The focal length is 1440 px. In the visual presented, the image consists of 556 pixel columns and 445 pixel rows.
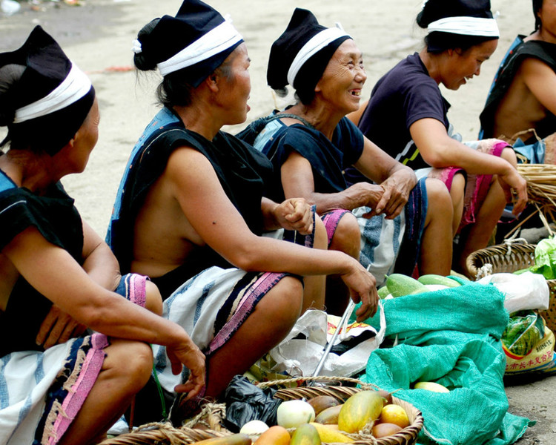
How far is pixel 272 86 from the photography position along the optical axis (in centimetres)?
721

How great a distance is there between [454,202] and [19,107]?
3.75m

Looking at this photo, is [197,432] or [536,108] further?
[536,108]

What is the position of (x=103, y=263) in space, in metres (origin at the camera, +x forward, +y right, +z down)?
(4.79, -0.58, 0.14)

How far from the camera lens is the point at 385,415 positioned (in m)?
4.42

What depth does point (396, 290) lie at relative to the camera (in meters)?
6.38

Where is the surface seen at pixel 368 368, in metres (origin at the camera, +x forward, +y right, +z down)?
(5.34, 0.34, 0.54)

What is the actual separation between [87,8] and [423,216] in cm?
1832

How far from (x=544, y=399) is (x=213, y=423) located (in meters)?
2.00

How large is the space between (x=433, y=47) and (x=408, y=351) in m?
2.94

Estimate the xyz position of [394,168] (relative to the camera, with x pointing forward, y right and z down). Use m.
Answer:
(7.38, 0.60, -0.28)

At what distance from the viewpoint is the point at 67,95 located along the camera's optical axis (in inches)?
168

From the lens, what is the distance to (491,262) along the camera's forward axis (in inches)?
297

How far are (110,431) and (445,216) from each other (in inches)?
108

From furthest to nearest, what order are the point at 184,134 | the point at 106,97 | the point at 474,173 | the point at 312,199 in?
1. the point at 106,97
2. the point at 474,173
3. the point at 312,199
4. the point at 184,134

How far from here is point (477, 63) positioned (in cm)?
803

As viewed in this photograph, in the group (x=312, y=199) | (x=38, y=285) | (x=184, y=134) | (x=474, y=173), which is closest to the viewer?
(x=38, y=285)

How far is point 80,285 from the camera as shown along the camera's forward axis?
4102mm

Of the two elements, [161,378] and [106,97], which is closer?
[161,378]

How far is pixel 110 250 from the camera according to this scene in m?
5.00

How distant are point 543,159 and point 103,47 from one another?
37.0 ft

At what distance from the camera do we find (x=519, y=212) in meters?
7.80

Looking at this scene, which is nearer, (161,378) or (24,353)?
(24,353)
